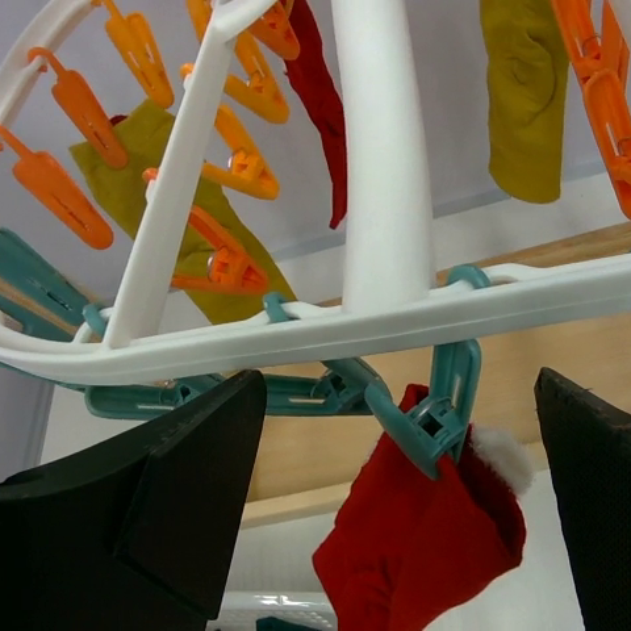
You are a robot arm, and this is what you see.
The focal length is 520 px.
Is the white basket located at (243, 607) left or right of the gripper, and by how much?
[A] left by 13 centimetres [B] right by 13 centimetres
A

State the distance between the gripper fingertips and the mustard sock located at (117, 189).
[A] 17 centimetres [B] 27 centimetres [C] 10 centimetres
B

